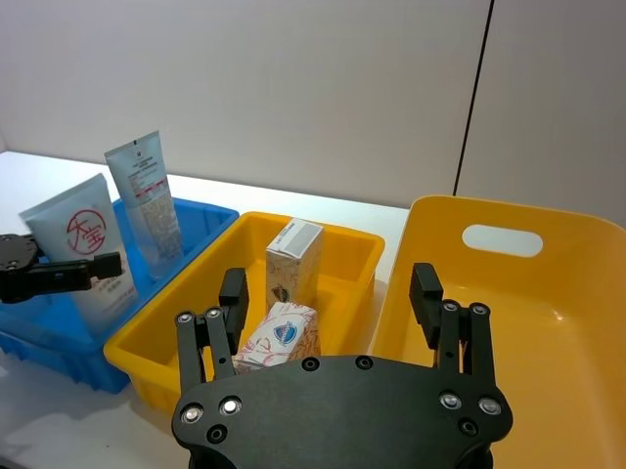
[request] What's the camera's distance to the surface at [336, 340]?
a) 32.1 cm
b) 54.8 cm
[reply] a
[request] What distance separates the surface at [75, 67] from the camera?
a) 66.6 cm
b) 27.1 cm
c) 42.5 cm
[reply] a
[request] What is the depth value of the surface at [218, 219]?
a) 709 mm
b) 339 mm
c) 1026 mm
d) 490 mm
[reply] d
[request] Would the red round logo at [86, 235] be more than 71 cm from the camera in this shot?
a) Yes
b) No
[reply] b
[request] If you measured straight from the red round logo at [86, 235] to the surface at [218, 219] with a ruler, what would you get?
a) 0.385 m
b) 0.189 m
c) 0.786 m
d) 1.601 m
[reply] b
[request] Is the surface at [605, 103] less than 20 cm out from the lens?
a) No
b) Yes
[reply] a
